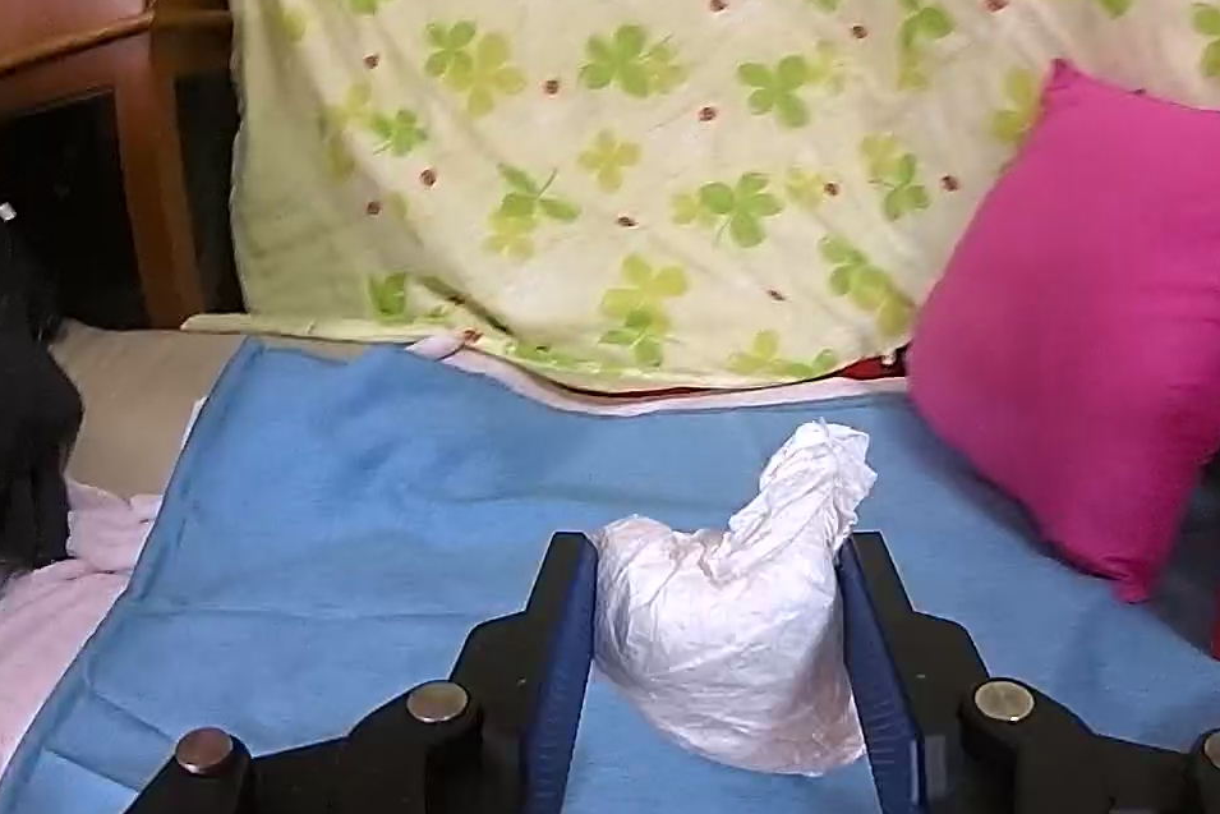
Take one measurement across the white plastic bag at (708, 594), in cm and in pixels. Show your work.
True size ≈ 3.6 cm
Opposite edges: (599, 590), (837, 599)
Apparent size = √((837 − 599)² + (599 − 590)²) = 238 px
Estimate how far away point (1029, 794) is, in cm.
6.3
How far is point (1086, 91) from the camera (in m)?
0.657
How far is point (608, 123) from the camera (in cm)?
94.4
